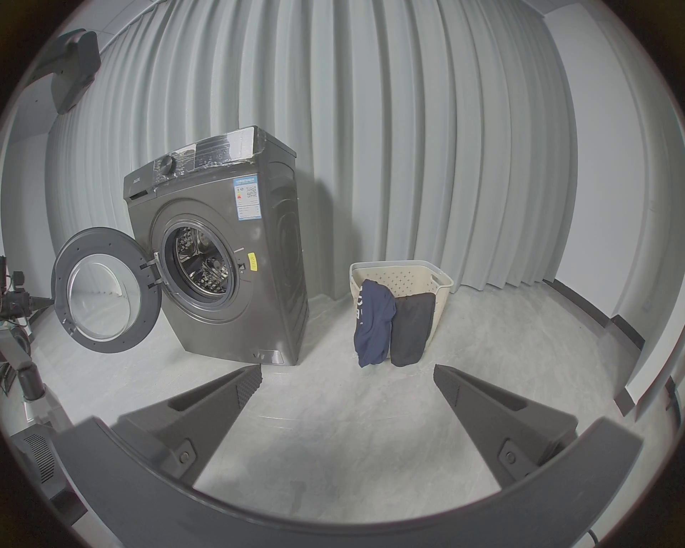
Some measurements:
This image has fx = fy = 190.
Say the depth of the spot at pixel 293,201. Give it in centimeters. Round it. It's roughly 71 cm from the lens.
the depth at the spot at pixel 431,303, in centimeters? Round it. The camera is 60 cm from the spot at pixel 431,303.
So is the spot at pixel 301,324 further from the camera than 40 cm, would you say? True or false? true
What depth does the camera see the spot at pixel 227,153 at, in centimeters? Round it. Approximately 36 cm.
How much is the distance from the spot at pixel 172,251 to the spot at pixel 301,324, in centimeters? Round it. Estimated: 63 cm.
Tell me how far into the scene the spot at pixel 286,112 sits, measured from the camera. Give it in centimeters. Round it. 70 cm or so.
